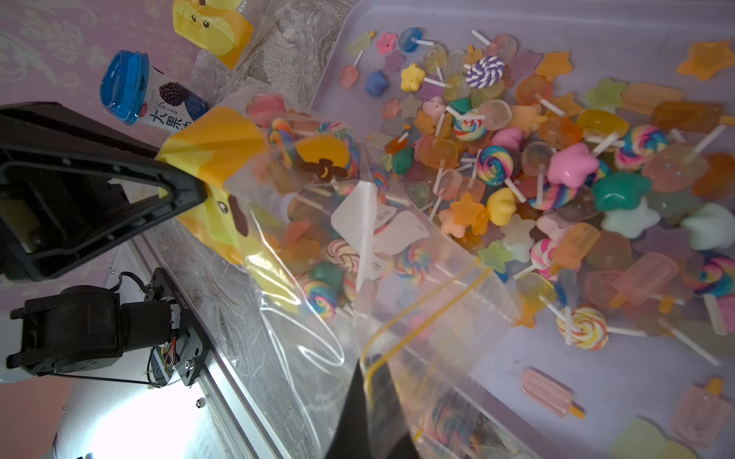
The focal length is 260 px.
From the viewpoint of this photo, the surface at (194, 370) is 0.361 metres away.
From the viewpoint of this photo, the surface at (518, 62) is 0.199 metres away.
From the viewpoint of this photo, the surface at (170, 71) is 0.522 metres away.
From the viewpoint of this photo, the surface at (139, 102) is 0.360 metres away.
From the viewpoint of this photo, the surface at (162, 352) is 0.402 metres away.
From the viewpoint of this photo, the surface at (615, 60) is 0.173 metres away.
